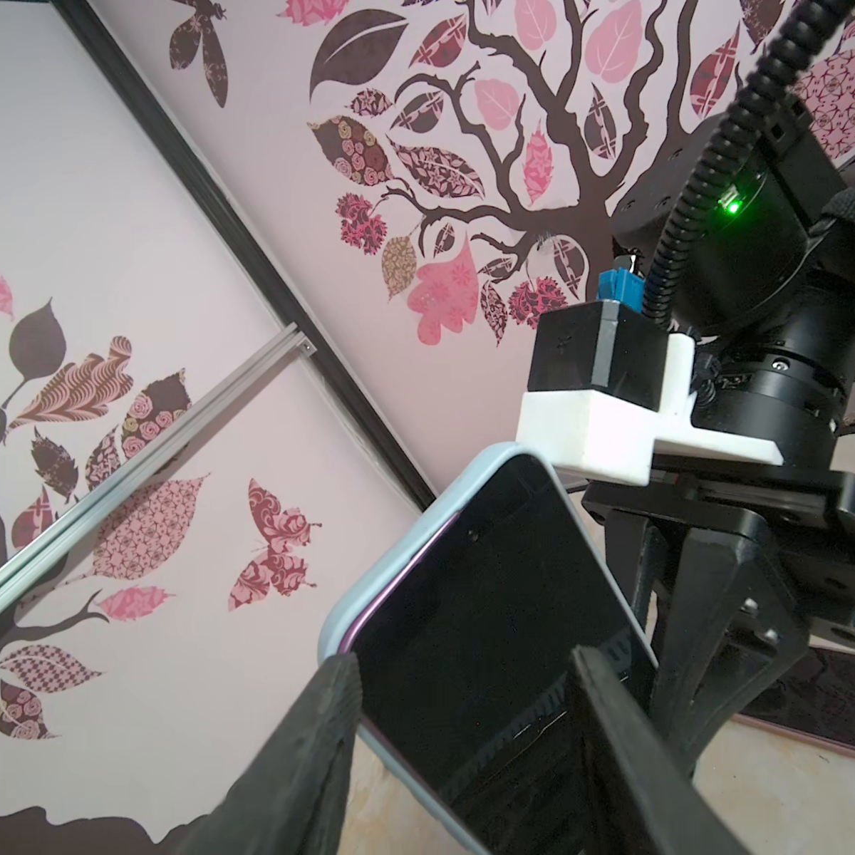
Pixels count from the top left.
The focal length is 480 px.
Could you estimate how far the light blue phone case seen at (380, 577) is from the fingertips of the gripper, in inches? No need to be exact.
Answer: 1
